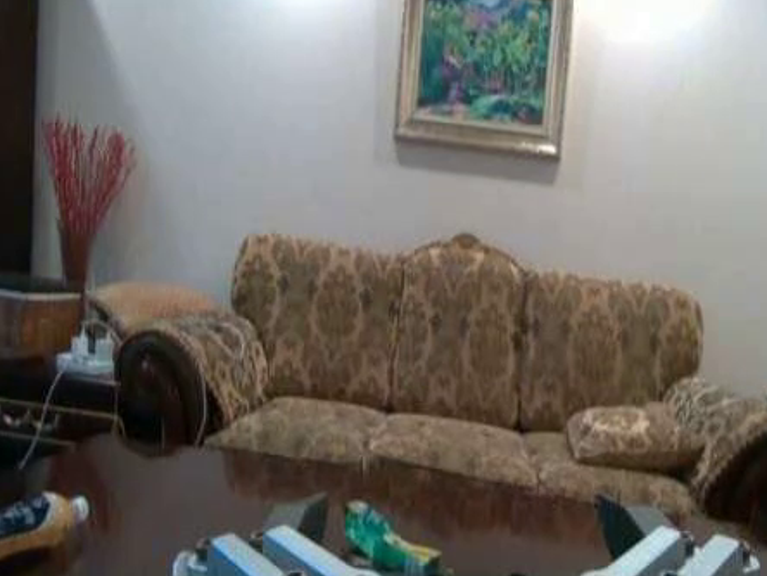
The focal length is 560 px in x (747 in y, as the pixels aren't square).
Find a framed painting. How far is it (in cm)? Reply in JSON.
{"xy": [488, 23], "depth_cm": 266.2}
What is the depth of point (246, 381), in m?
2.184
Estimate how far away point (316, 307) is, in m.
2.442
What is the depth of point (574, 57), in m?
2.656
